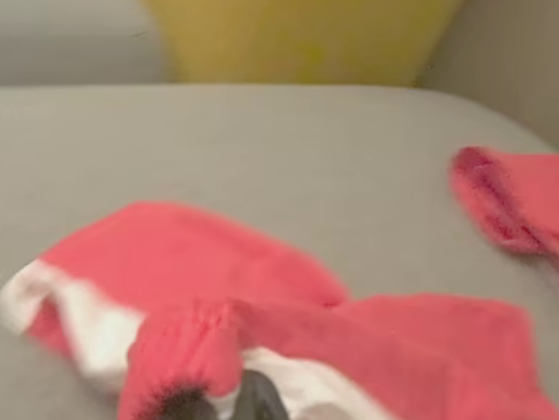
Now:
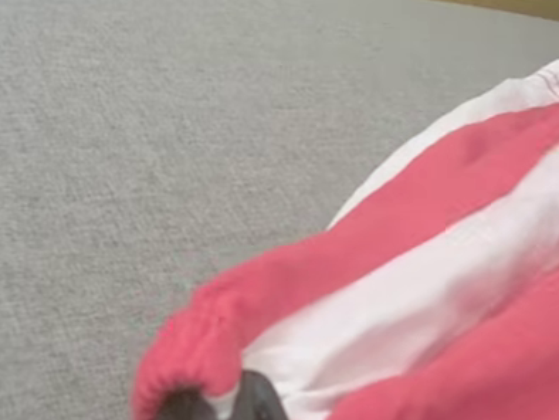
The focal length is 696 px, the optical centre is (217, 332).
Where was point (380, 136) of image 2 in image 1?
[36, 241]
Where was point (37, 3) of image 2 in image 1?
out of view
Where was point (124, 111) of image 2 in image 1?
out of view
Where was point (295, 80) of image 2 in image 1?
out of view
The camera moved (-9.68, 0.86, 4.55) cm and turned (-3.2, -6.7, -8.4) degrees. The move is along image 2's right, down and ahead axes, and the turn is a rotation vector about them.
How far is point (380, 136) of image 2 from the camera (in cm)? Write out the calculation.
Match in image 1: (36, 241)
Lens distortion: small
Without the rotation = (36, 241) rotated by (3.2, 6.7, 8.4) degrees = (137, 184)
Shift in x = 137 - 380 = -243 px
Pixels from centre = 137 - 217 = -80 px
Depth = (focal length * move right - pixels from centre * move ahead) / shift = (696 * (-9.68) - (-80) * 4.55) / (-243) = (-6737.28 - (-364)) / (-243) = -6373.28 / (-243) = 26.2 cm
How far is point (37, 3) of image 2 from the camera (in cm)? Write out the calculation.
Match in image 1: out of view, so can't triangulate
Depth: about 25.3 cm
